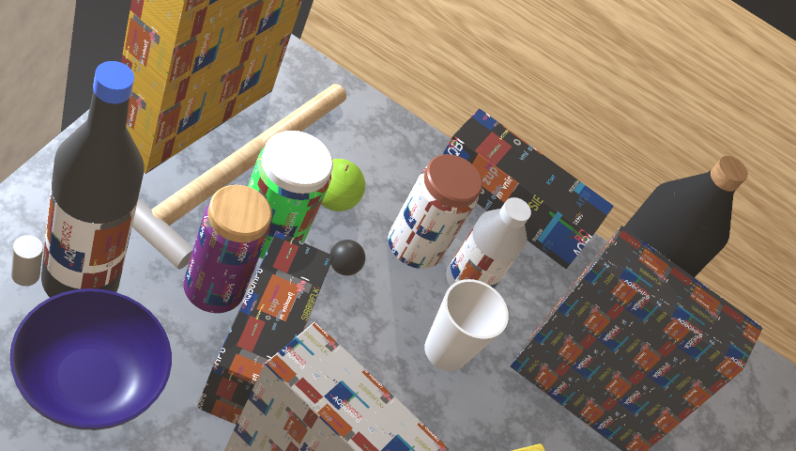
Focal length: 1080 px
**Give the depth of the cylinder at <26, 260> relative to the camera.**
1.023 m.

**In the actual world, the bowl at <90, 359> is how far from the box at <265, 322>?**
0.174 m.

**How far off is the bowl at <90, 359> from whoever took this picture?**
1.032 m.

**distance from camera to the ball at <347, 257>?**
1.158 m.

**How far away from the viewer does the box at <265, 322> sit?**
1.013 m.

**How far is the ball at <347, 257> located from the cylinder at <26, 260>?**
0.327 m.

